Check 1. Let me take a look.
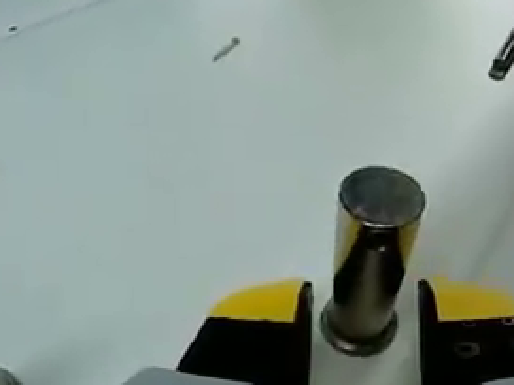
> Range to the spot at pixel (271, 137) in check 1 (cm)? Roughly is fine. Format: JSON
{"value_cm": 21}
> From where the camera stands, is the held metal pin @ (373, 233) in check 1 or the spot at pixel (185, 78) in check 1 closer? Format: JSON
{"value": "held metal pin @ (373, 233) in check 1"}
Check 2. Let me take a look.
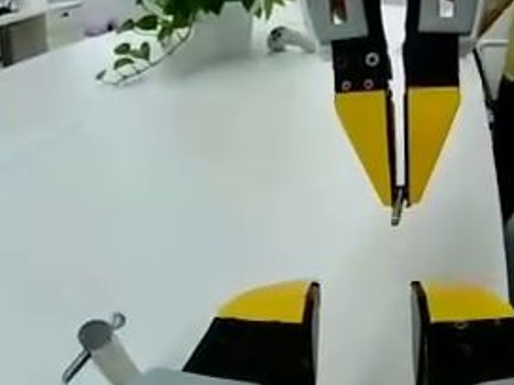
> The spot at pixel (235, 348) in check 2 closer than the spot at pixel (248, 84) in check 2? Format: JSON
{"value": true}
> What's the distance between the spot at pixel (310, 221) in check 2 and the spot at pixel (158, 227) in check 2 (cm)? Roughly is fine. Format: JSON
{"value_cm": 14}
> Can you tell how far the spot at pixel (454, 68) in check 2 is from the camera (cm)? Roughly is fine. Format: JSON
{"value_cm": 13}
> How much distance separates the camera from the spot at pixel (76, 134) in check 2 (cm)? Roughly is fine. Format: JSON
{"value_cm": 54}
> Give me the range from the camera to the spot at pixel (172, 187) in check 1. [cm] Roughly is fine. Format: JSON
{"value_cm": 19}
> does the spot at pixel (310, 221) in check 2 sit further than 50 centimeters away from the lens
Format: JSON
{"value": false}
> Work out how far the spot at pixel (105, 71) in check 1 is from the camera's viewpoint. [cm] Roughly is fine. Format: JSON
{"value_cm": 28}
